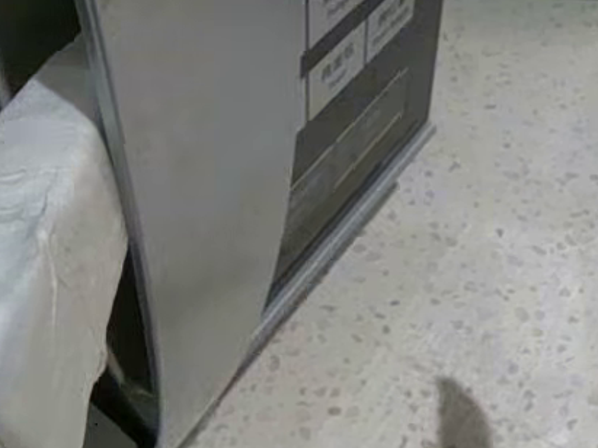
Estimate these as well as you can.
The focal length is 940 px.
Of the two, pixel (592, 265) and pixel (482, 31), the farther is pixel (482, 31).
The z-distance from the camera to pixel (371, 255) is 279 millimetres.
Pixel (524, 389) sits 250 millimetres from the camera.
The distance from the camera to pixel (390, 394) comes out to 251 millimetres.
As far as I can tell, pixel (576, 69) is 330 millimetres from the camera.
